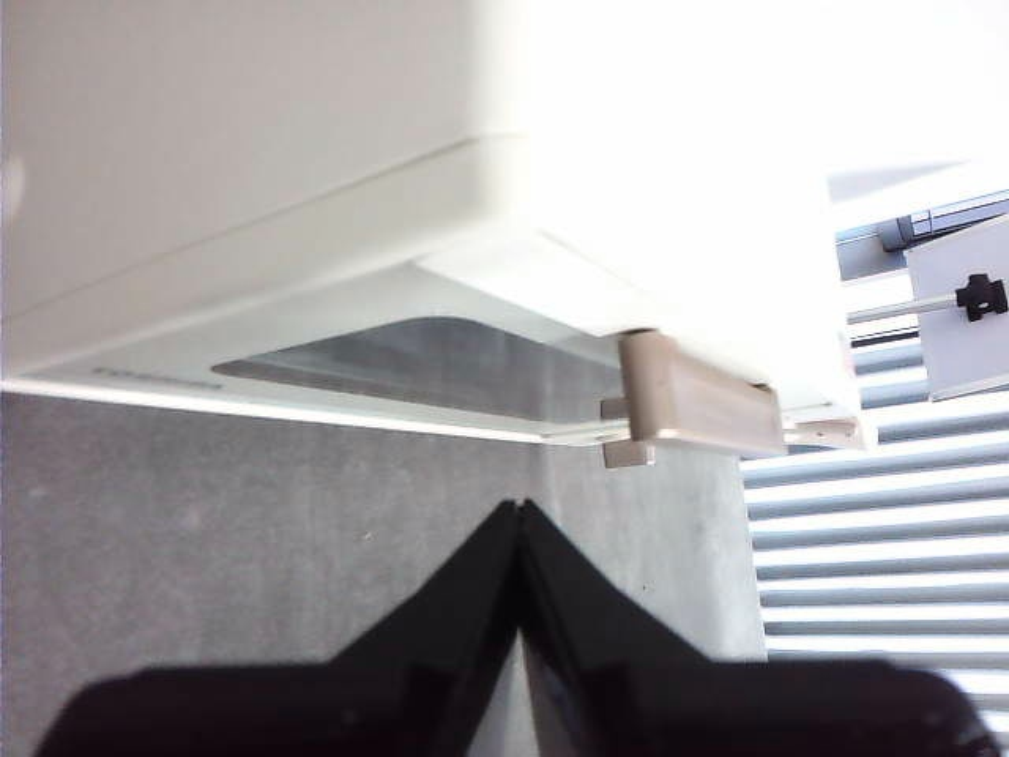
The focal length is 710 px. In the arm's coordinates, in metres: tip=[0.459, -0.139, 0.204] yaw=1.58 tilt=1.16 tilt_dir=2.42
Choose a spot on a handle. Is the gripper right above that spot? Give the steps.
Handle: at (702, 402)
Where the gripper would land: (13, 611)
Gap right in the picture ≈ 0.071 m
Gap up in the picture ≈ 0.047 m
Picture right, in the arm's axes = (cos(yaw), sin(yaw)) = (cos(1.58), sin(1.58)) = (-0.009, 1.000)
Picture up, in the arm's axes = (-sin(yaw), cos(yaw)) = (-1.000, -0.009)
Move = gap right × picture right + gap up × picture up = 0.071 × (-0.009, 1.000) + 0.047 × (-1.000, -0.009) = (-0.048, 0.071) m
Goal = tip + move = (0.459, -0.139) + (-0.048, 0.071) = (0.411, -0.068) m
Length of the move = √((-0.048)² + 0.071²) = 0.086 m
Lined up (within 0.02 m)? 0.086 ≥ 0.02, so no
